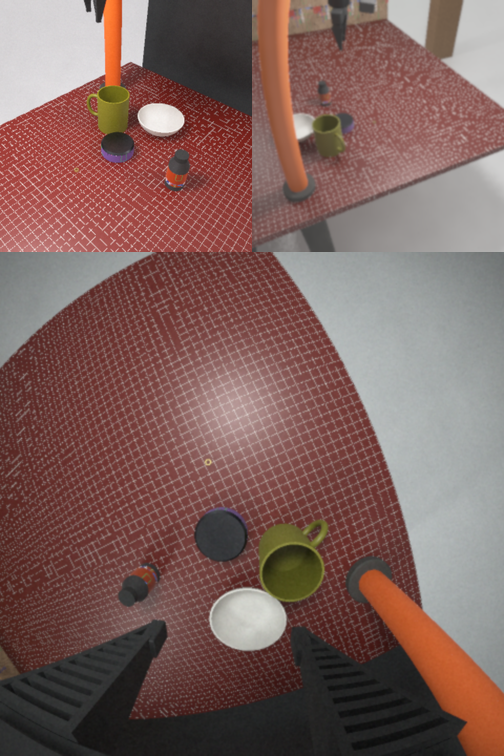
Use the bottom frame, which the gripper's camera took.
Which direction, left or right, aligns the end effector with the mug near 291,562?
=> Right.
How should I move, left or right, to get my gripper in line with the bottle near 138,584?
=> Left.
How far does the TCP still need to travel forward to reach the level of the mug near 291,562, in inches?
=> 13 inches.
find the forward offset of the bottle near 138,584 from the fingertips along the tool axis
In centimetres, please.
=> 26 centimetres.
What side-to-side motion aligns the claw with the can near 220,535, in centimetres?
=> 4 centimetres left.
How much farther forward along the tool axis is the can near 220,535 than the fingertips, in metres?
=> 0.30 metres.
